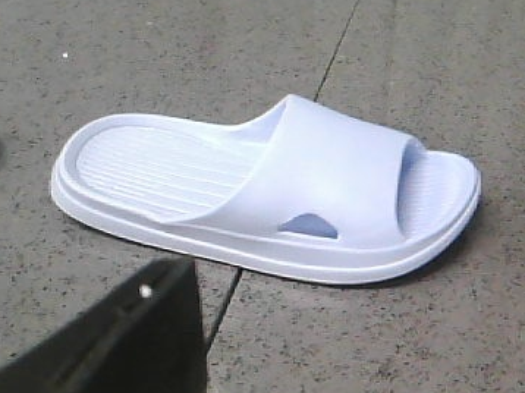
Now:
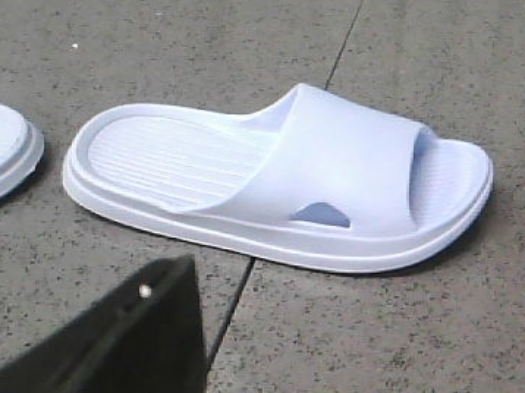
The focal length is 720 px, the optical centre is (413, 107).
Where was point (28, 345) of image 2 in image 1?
[14, 355]
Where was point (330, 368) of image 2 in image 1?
[316, 379]
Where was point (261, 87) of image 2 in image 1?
[251, 97]
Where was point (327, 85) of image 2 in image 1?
[317, 96]
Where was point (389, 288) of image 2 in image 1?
[376, 299]
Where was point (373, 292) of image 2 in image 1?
[360, 303]
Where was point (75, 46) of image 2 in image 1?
[65, 55]
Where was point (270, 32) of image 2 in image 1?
[260, 43]
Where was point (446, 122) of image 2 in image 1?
[435, 134]
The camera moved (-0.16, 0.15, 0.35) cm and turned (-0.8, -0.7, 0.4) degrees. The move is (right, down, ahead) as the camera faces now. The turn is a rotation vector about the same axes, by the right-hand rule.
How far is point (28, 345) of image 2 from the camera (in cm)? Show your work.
Match in image 1: (14, 355)
Lens distortion: small
Corrected for the turn = (14, 355) rotated by (0.8, 0.7, -0.4) degrees = (29, 345)
Shift in x = 29 - 28 = 1 px, too small to triangulate
Estimated depth ≈ 33.3 cm
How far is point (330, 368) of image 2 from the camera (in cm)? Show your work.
Match in image 1: (316, 379)
Lens distortion: small
Corrected for the turn = (316, 379) rotated by (0.8, 0.7, -0.4) degrees = (327, 368)
Shift in x = 327 - 330 = -3 px, too small to triangulate
Estimated depth ≈ 33.5 cm
